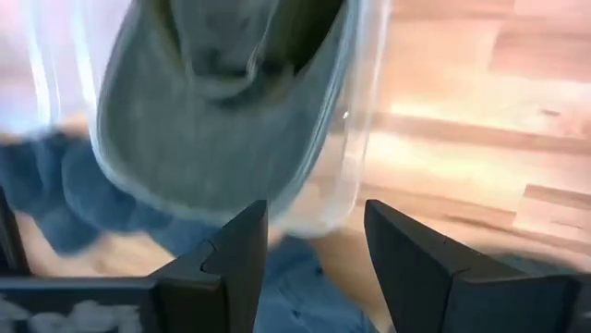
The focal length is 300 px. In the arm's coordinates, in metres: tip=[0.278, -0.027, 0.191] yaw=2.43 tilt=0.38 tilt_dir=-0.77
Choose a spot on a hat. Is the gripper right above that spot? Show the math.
Hat: pixel (226, 73)
Spot straight below the gripper: (384, 122)
Error right in the image ≈ -0.133 m
Error up in the image ≈ 0.044 m
Image right, in the arm's axes = (cos(yaw), sin(yaw)) = (cos(2.43), sin(2.43)) = (-0.757, 0.653)
Image up, in the arm's axes = (-sin(yaw), cos(yaw)) = (-0.653, -0.757)
Move = error right × image right + error up × image up = -0.133 × (-0.757, 0.653) + 0.044 × (-0.653, -0.757) = (0.072, -0.120) m
Goal = tip + move = (0.278, -0.027) + (0.072, -0.120) = (0.350, -0.147) m
Distance to move = √(0.072² + (-0.120)²) = 0.140 m
Lined up (within 0.02 m)? 0.140 ≥ 0.02, so no
